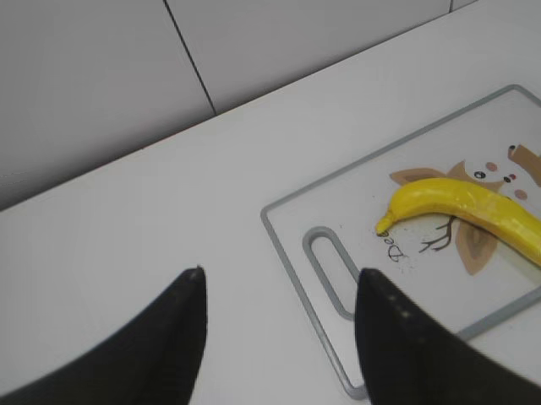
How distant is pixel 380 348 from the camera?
0.097 metres

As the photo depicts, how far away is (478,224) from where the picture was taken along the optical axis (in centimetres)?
42.7

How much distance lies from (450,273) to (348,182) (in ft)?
0.502

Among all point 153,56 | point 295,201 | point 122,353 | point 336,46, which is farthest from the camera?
point 336,46

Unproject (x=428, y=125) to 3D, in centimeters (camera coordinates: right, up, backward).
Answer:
(19.5, 8.2, -52.3)

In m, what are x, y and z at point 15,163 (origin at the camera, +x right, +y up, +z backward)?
(-0.371, 0.039, -0.605)

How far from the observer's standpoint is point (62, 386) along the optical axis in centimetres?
6.4

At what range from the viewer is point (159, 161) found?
606mm

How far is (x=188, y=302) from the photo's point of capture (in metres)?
0.097

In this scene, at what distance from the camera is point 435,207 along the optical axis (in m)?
0.438

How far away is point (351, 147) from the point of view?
537 millimetres

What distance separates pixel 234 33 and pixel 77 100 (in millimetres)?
229

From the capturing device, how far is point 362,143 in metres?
0.537

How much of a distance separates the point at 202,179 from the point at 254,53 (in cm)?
19.4

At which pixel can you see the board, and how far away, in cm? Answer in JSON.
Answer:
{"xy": [286, 253], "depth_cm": 46.9}

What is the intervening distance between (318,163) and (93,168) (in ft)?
1.183

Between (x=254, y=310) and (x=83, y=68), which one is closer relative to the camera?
(x=254, y=310)

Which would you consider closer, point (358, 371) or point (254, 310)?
point (358, 371)
